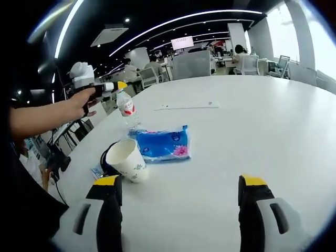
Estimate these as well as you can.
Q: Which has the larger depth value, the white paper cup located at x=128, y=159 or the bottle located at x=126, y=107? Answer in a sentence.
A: Between the white paper cup located at x=128, y=159 and the bottle located at x=126, y=107, the more distant from the lens is the bottle.
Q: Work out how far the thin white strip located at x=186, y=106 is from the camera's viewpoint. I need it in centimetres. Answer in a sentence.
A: The thin white strip located at x=186, y=106 lies at roughly 47.8 centimetres from the camera.
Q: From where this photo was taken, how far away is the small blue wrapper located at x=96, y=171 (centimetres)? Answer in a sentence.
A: Seen from the camera, the small blue wrapper located at x=96, y=171 lies at a depth of 27.0 centimetres.
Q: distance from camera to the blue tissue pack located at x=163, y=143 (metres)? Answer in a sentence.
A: The camera is separated from the blue tissue pack located at x=163, y=143 by 0.284 metres.
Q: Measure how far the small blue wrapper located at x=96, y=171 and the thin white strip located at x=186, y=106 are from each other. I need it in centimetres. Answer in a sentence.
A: The real-world distance between the small blue wrapper located at x=96, y=171 and the thin white strip located at x=186, y=106 is approximately 43.6 centimetres.
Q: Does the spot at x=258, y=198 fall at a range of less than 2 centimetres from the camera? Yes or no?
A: No
